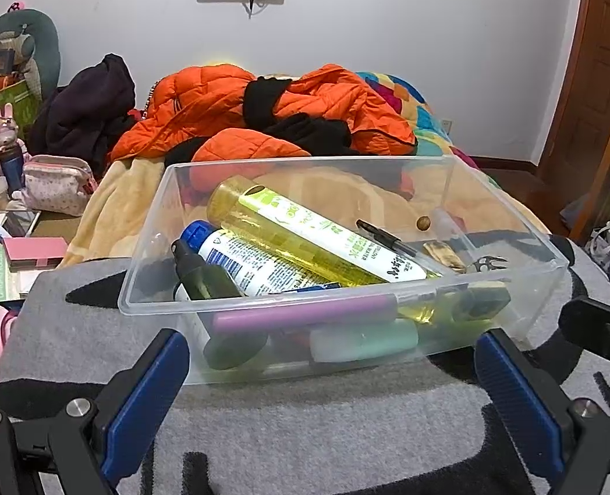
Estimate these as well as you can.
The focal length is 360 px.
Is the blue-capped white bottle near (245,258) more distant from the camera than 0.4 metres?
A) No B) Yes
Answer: A
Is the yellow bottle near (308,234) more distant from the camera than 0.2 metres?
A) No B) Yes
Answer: B
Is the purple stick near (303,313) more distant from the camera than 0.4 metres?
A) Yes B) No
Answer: B
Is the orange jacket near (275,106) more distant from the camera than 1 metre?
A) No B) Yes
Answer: A
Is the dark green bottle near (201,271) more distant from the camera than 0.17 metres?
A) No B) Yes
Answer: B
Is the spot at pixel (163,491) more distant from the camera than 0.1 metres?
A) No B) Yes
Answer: B
